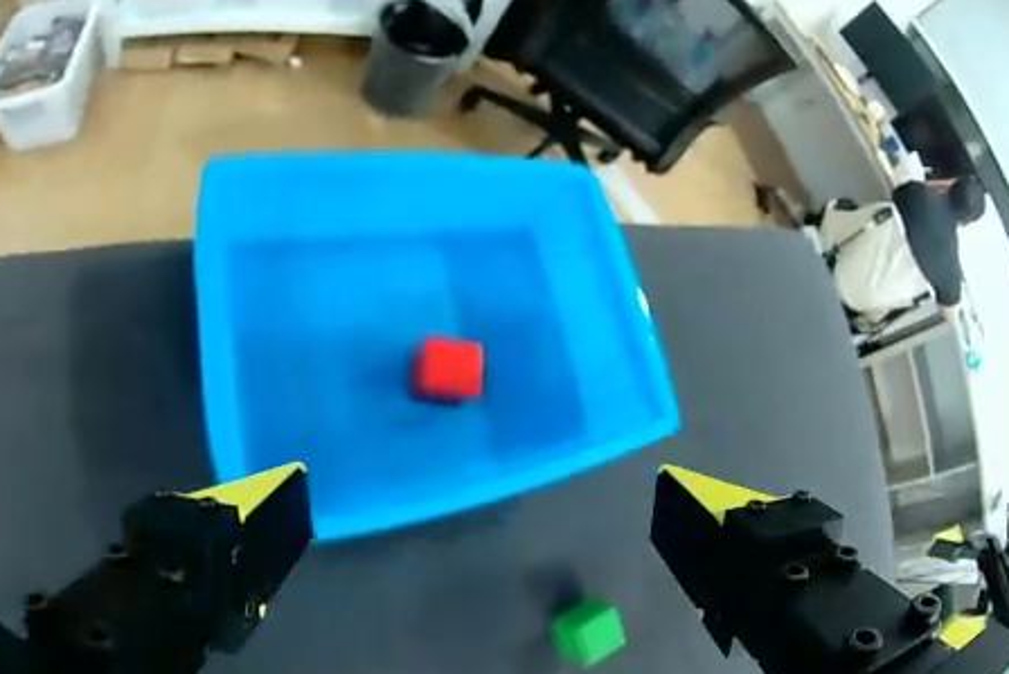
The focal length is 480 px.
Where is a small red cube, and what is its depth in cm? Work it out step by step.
Position in the image: (447, 368)
Opposite edges: (411, 369), (483, 369)
Span in the image = 483 - 411 = 72 px
True span ≈ 3.7 cm
Distance from the camera = focal length · true span / span in the image = 480 · 3.7 / 72 = 24.7 cm
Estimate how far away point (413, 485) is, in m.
0.24
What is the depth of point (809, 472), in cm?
40.1
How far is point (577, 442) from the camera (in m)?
0.29
